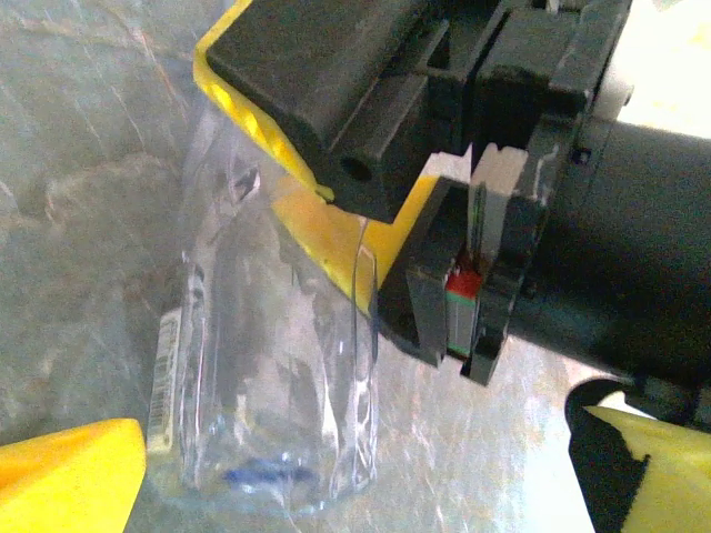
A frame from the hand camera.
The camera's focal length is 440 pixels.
the surface at x=517, y=344 observed depth: 386 mm
Distance (the surface at x=576, y=354, the surface at x=111, y=48): 153 mm
line length the surface at x=506, y=314 to the surface at x=517, y=344: 318 mm
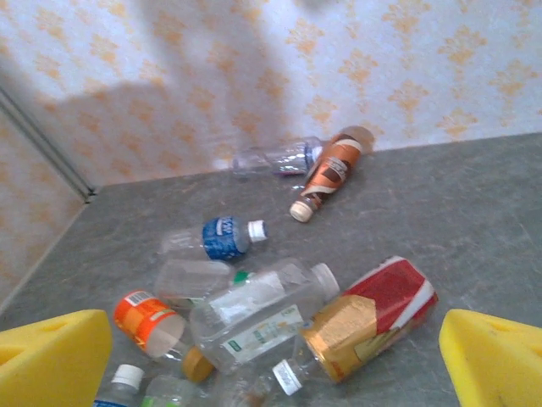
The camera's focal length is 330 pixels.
the surface at x=415, y=238 observed depth: 447 mm
Distance (the surface at x=206, y=23, the surface at x=80, y=195): 584 mm
line length the surface at x=300, y=197 to the surface at x=433, y=337: 263 mm
